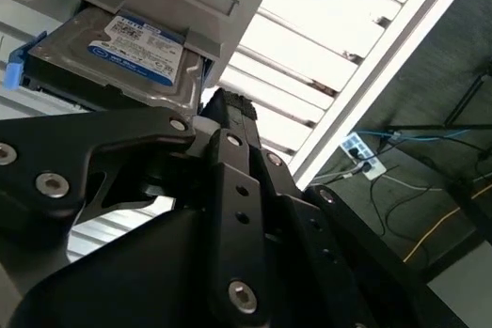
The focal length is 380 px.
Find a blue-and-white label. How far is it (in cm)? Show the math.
Position in the image: (136, 46)
Edge pixels: (104, 31), (179, 64)
Size in the image = sqrt((179 - 104)^2 + (64 - 31)^2) = 82 px
True size: about 5.8 cm
Distance = focal length * true size / size in the image = 380 * 5.8 / 82 = 26.9 cm
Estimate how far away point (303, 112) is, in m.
0.39
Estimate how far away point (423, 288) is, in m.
0.09
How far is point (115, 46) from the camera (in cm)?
25.5
